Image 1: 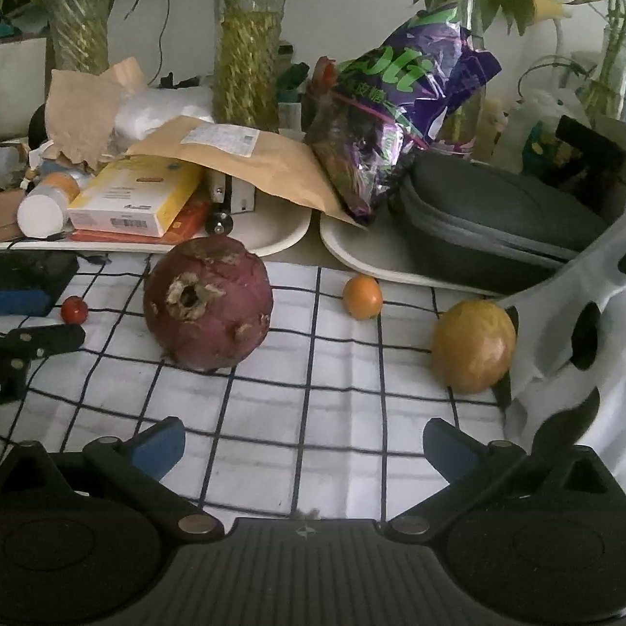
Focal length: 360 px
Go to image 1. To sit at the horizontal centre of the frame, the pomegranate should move right.
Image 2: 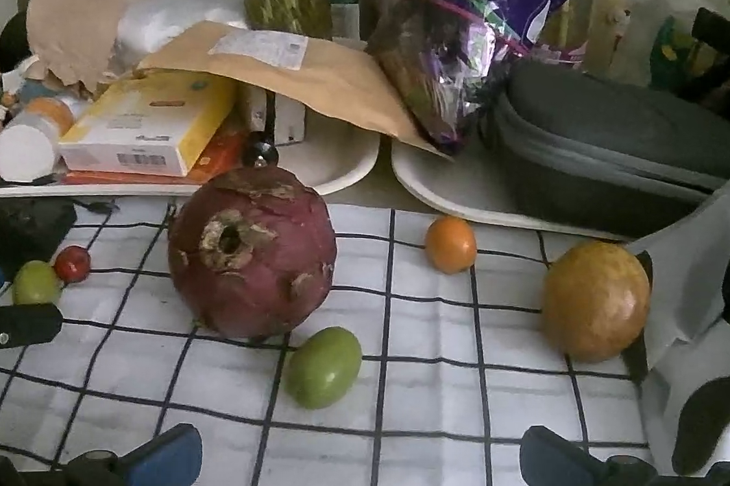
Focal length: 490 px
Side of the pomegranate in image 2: left.
